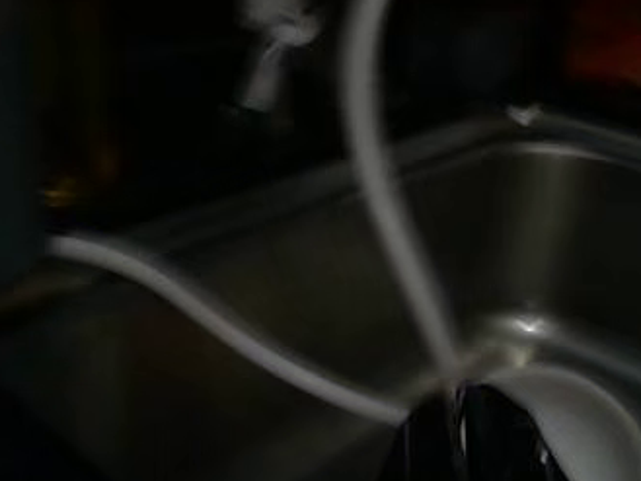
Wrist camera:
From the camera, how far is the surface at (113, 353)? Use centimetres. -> 39.9 cm
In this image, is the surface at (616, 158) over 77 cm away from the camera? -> nope
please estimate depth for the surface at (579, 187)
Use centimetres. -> 61.5 cm
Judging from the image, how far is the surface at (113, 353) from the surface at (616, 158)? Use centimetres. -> 41.1 cm
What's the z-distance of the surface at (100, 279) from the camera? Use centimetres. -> 39.7 cm
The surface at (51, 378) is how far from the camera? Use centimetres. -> 38.0 cm
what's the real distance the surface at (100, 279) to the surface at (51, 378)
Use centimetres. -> 5.2 cm
